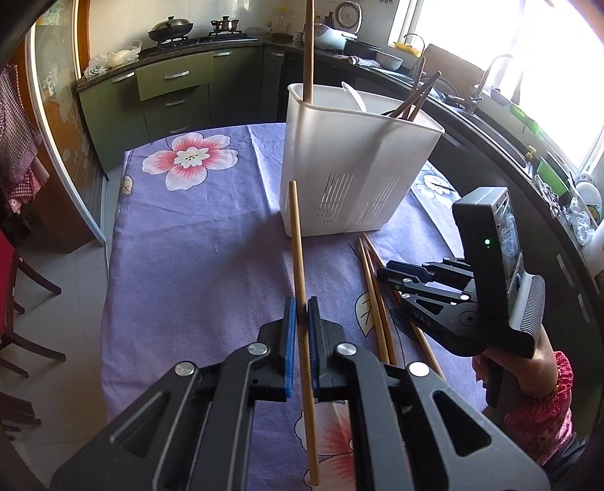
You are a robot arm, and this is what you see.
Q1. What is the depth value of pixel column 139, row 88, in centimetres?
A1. 84.6

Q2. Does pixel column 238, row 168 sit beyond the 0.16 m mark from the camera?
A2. yes

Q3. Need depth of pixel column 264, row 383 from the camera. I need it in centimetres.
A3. 6.5

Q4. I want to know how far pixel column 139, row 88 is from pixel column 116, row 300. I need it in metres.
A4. 1.364

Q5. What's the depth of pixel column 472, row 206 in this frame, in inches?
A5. 4.2

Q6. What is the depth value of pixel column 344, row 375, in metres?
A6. 0.070

